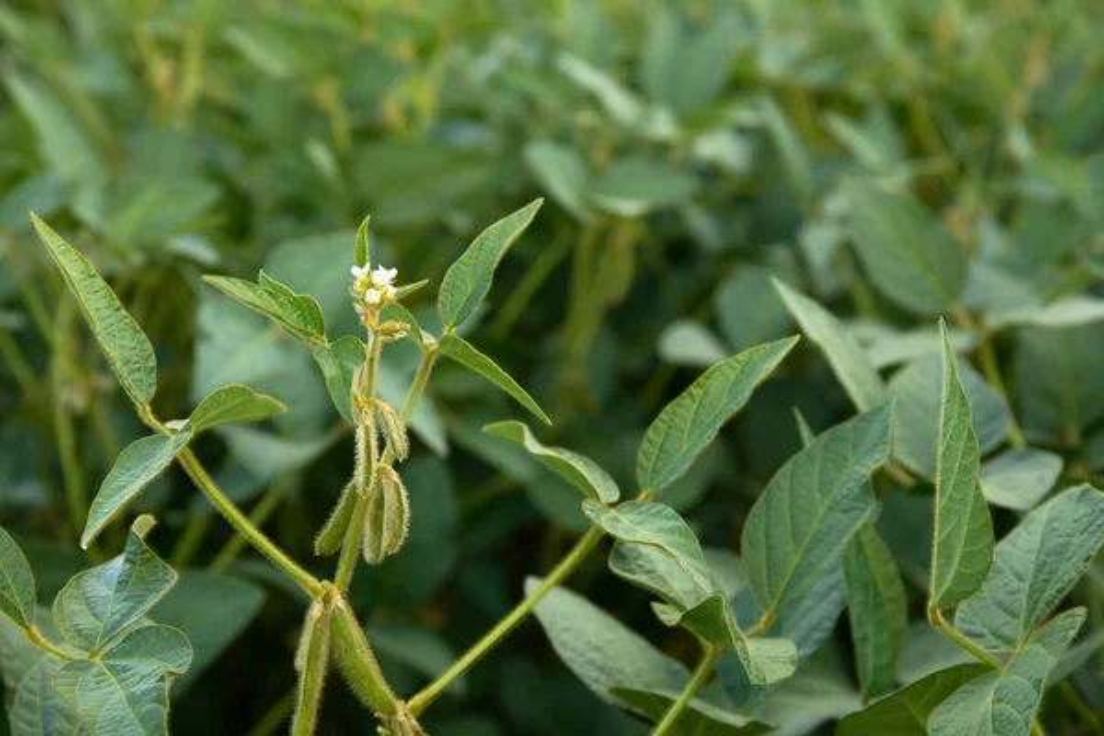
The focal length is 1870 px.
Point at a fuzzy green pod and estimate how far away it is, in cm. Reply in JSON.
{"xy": [385, 516], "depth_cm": 52.3}
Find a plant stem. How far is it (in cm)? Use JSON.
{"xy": [361, 466], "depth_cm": 51.8}
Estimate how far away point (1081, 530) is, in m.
0.553
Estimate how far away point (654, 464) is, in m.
0.565
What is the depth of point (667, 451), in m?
0.563
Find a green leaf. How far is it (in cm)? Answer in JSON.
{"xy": [957, 499], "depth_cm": 53.0}
